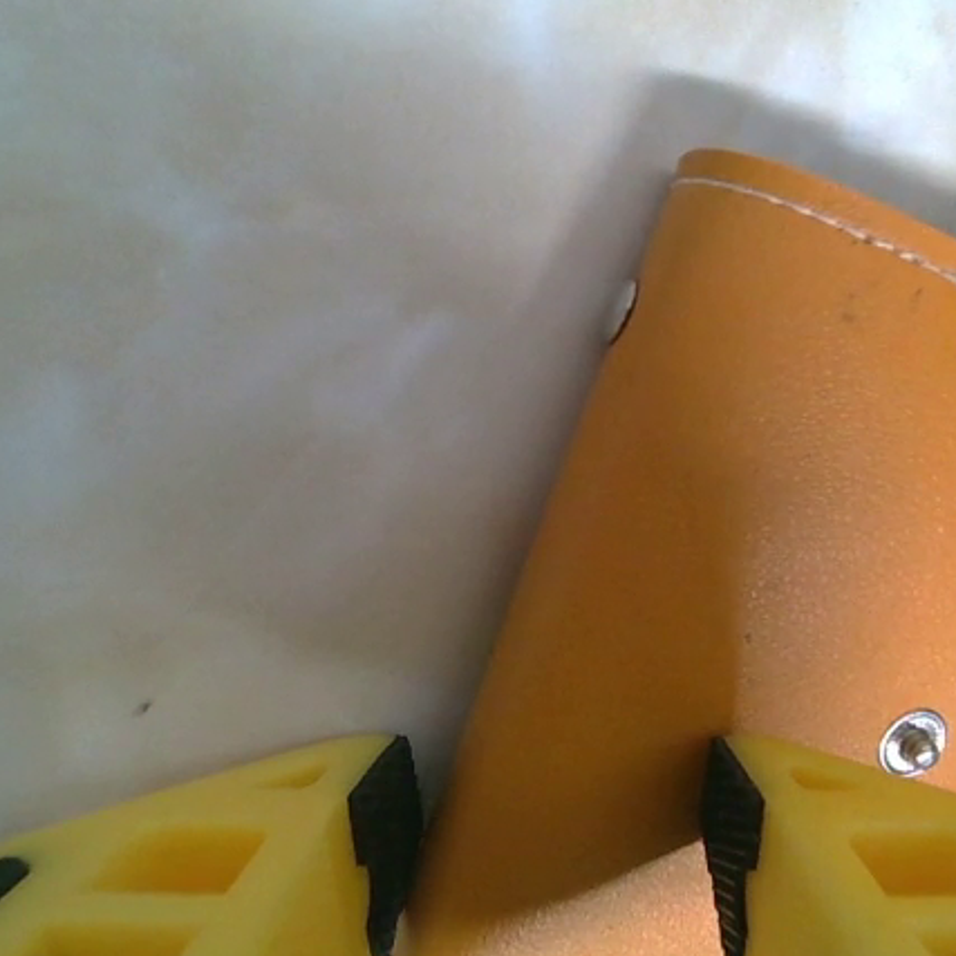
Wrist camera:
**Question:** For the fingers to point straight at the orange leather-look card holder at (836, 533), how much horizontal and vertical travel is needed, in inches?
**Answer:** Right 1.1 in, up 1.0 in.

**Question:** Along the approach direction, how far is the orange leather-look card holder at (836, 533) past the fingertips, in inches?
**Answer:** Approximately 0.3 in.

